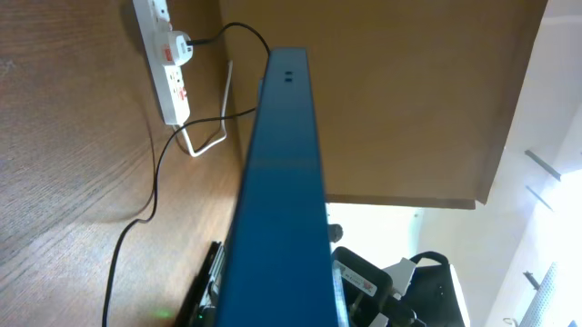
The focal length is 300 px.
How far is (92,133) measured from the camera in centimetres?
35.1

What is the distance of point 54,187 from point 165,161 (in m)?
0.220

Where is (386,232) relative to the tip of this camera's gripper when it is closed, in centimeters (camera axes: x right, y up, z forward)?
(92.9, -63.7, 278.0)

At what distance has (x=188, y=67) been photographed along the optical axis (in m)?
0.606

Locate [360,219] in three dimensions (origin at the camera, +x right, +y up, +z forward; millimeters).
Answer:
(659, -528, 2828)

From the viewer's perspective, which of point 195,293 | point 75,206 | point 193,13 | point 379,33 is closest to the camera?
point 195,293

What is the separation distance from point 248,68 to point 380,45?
1.237 ft

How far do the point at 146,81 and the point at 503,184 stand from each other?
288.7 centimetres

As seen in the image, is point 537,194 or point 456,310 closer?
point 456,310

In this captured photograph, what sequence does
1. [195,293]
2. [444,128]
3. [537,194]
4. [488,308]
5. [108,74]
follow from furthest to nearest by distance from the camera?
[488,308], [537,194], [444,128], [108,74], [195,293]

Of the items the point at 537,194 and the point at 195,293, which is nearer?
the point at 195,293

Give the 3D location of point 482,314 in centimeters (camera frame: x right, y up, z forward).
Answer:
(208.2, -164.5, 318.9)

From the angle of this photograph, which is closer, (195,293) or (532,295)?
(195,293)

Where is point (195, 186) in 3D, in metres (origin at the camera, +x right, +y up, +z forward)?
(-0.207, -0.048, 0.633)

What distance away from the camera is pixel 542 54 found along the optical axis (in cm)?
200.8

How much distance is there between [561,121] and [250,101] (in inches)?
98.63

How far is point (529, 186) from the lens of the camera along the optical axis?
2.463 m

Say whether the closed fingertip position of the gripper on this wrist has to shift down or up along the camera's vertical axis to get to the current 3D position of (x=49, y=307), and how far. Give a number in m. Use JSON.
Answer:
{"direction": "down", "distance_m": 0.110}

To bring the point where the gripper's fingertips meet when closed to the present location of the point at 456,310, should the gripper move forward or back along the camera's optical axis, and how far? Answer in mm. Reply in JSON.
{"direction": "forward", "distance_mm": 144}

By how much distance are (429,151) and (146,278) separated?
0.820 meters

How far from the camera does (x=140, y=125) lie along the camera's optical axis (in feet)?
1.456

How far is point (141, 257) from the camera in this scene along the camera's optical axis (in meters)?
0.444

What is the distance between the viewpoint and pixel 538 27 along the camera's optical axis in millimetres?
727

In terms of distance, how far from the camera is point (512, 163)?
2.399m

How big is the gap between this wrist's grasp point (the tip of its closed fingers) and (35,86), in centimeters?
32.7

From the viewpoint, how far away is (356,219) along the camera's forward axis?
283.1 cm
